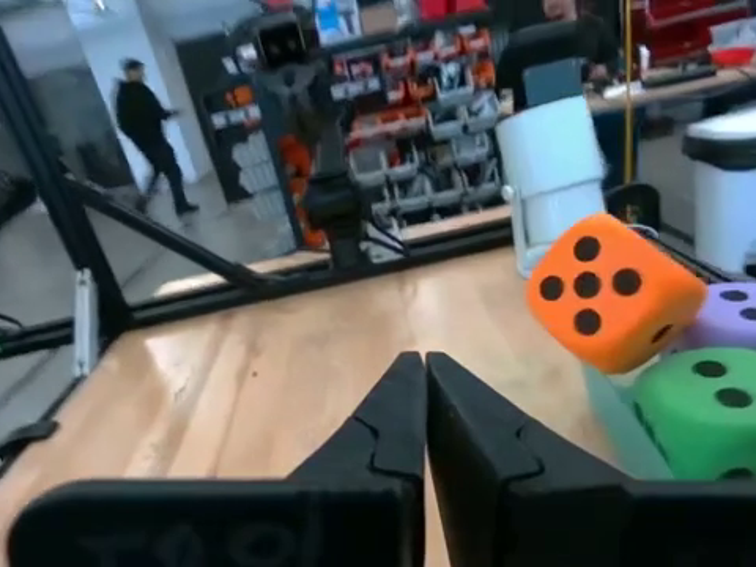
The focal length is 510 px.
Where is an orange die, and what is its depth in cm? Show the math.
Pixel: (615, 298)
Endpoints: (550, 250), (668, 340)
Size in the image = √((668 − 550)² + (340 − 250)²) = 148 px
Real size ≈ 9.2 cm
Distance from the camera = focal length × real size ÷ size in the image = 510 × 9.2 ÷ 148 = 31.7 cm
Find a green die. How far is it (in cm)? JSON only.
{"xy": [723, 399], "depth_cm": 26.6}
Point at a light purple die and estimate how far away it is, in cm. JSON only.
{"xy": [755, 317], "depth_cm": 32.2}
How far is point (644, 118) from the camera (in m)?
3.42
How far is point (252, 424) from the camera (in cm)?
48.0
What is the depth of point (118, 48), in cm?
424.1
